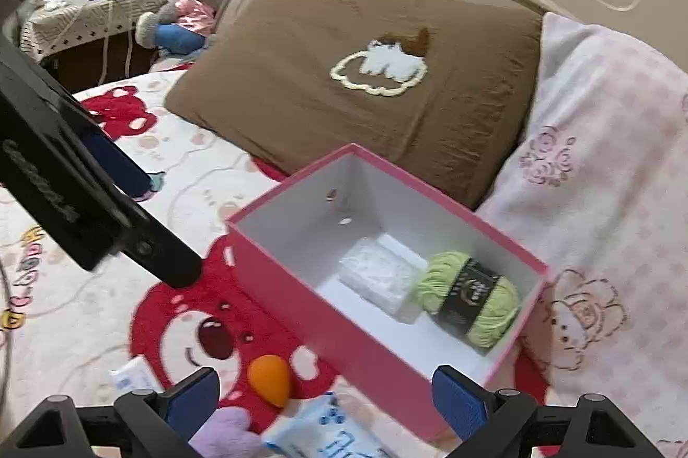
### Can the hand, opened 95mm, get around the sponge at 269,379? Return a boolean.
true

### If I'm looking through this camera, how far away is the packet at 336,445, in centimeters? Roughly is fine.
34cm

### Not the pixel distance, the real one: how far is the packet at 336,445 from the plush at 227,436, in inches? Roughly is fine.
4in

